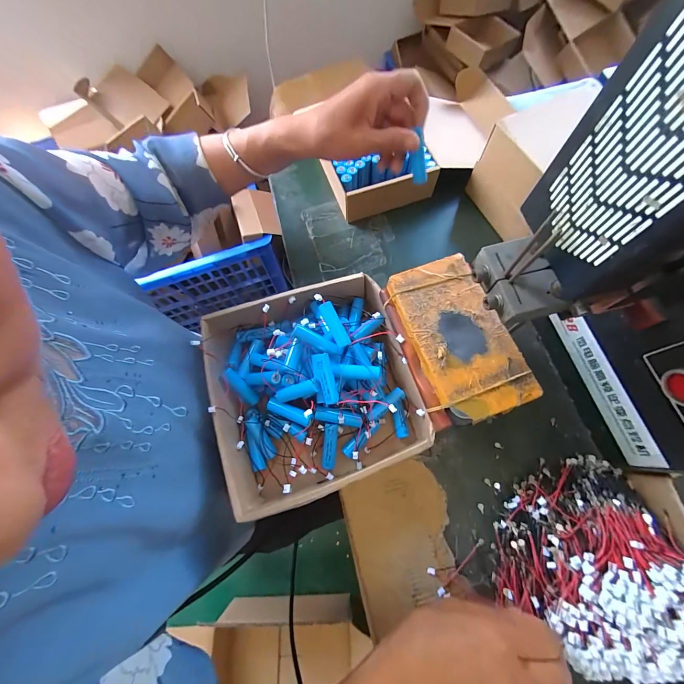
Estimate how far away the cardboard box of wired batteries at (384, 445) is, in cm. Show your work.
Opposite edges: (215, 429), (409, 368)
Actual size ≈ 21.9 cm
Apparent size = √((409 − 215)² + (429 − 368)²) = 203 px
Focal length ≈ 310 px
Depth = focal length × actual size ÷ apparent size = 310 × 21.9 ÷ 203 = 33.4 cm
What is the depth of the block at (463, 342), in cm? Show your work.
Opposite edges: (428, 263), (491, 417)
Actual size ≈ 15.7 cm
Apparent size = √((491 − 428)² + (417 − 263)²) = 166 px
Depth = focal length × actual size ÷ apparent size = 310 × 15.7 ÷ 166 = 29.3 cm
